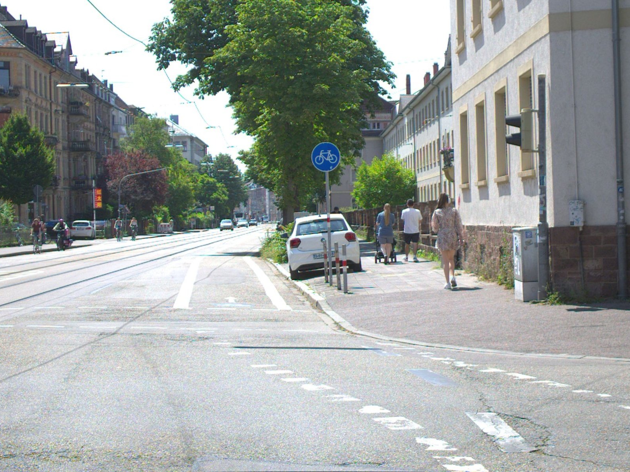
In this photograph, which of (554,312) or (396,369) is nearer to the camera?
(396,369)

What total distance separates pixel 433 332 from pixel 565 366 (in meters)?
4.02

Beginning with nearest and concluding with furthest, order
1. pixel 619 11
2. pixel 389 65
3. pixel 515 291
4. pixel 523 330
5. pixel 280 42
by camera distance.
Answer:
pixel 523 330 < pixel 619 11 < pixel 515 291 < pixel 280 42 < pixel 389 65

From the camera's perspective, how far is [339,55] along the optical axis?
4915 centimetres

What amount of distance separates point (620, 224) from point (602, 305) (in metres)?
1.22

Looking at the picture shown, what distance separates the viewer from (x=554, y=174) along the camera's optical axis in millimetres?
19488

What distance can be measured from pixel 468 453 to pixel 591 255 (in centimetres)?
1092

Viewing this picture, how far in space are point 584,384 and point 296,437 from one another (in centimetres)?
370

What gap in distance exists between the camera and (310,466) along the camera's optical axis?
817cm

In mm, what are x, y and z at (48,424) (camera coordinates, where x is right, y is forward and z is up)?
(-1883, 9545, -1327)

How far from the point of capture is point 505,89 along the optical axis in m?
24.7

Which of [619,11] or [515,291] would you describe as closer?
[619,11]

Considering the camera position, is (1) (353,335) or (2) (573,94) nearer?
(1) (353,335)

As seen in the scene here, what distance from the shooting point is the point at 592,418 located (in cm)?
987

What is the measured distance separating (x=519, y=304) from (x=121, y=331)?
5.86 meters

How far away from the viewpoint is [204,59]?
6007cm

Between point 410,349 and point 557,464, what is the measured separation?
7.16 meters

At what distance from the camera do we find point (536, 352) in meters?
15.3

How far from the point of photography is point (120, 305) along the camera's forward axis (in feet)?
74.2

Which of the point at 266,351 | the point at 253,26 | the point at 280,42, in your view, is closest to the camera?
the point at 266,351

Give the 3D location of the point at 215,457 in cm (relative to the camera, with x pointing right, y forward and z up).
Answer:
(-61, 830, -136)

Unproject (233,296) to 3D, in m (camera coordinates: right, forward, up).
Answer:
(-1.53, 25.47, -1.14)

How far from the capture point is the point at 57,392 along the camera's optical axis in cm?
1150
